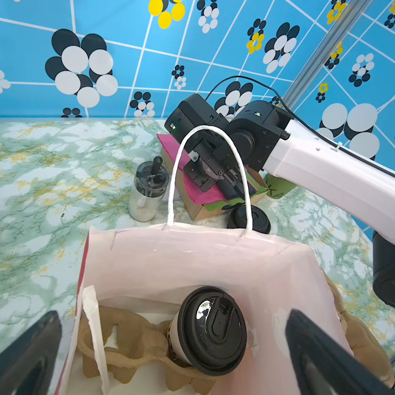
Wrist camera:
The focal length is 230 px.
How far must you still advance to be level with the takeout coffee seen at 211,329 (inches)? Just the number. 4.3
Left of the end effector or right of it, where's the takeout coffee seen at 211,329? right
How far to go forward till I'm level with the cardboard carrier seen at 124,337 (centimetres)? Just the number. 15.3
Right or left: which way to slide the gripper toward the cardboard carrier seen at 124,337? left
